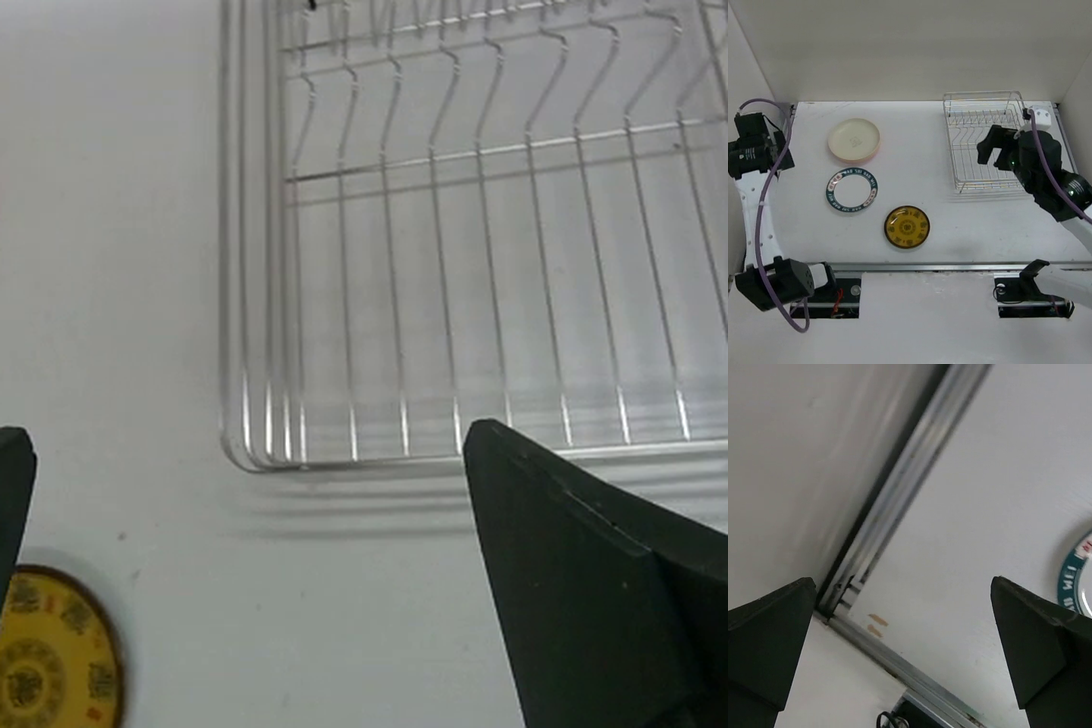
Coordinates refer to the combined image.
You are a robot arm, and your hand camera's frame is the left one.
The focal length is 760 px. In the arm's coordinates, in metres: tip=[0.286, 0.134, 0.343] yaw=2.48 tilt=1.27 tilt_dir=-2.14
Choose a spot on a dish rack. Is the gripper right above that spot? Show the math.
Dish rack: pixel (541, 223)
Spot straight below the gripper: (418, 576)
Offset right in the picture ≈ 0.095 m
Offset up in the picture ≈ 0.212 m
Picture right, in the arm's axes = (cos(yaw), sin(yaw)) = (cos(2.48), sin(2.48)) = (-0.789, 0.614)
Picture up, in the arm's axes = (-sin(yaw), cos(yaw)) = (-0.614, -0.789)
Move = offset right × picture right + offset up × picture up = 0.095 × (-0.789, 0.614) + 0.212 × (-0.614, -0.789) = (-0.205, -0.109) m
Target = tip + move = (0.286, 0.134) + (-0.205, -0.109) = (0.081, 0.025) m
Length of the move = √((-0.205)² + (-0.109)²) = 0.232 m
Lined up (within 0.02 m)? 0.232 ≥ 0.02, so no
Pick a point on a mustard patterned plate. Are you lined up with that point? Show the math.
Mustard patterned plate: pixel (49, 689)
Spot straight below the gripper: (418, 576)
Offset right in the picture ≈ -0.227 m
Offset up in the picture ≈ -0.062 m
Picture right, in the arm's axes = (cos(yaw), sin(yaw)) = (cos(2.48), sin(2.48)) = (-0.789, 0.614)
Picture up, in the arm's axes = (-sin(yaw), cos(yaw)) = (-0.614, -0.789)
Move = offset right × picture right + offset up × picture up = -0.227 × (-0.789, 0.614) + (-0.062) × (-0.614, -0.789) = (0.217, -0.090) m
Target = tip + move = (0.286, 0.134) + (0.217, -0.090) = (0.503, 0.044) m
Length of the move = √(0.217² + (-0.090)²) = 0.235 m
Lined up (within 0.02 m)? 0.235 ≥ 0.02, so no
